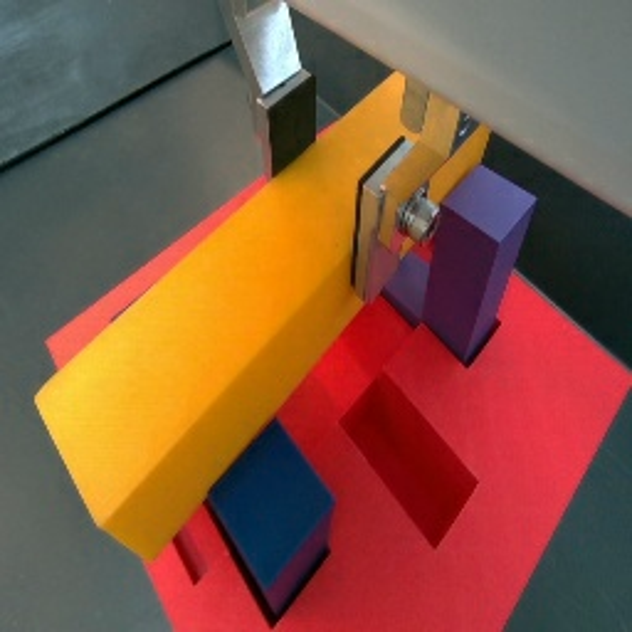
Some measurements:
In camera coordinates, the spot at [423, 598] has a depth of 16.1 centimetres.
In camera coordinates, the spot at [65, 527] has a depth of 22.4 centimetres.
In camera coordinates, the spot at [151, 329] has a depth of 11.1 centimetres.
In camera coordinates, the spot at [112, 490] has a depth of 9.1 centimetres.
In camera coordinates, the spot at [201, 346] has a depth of 10.9 centimetres.
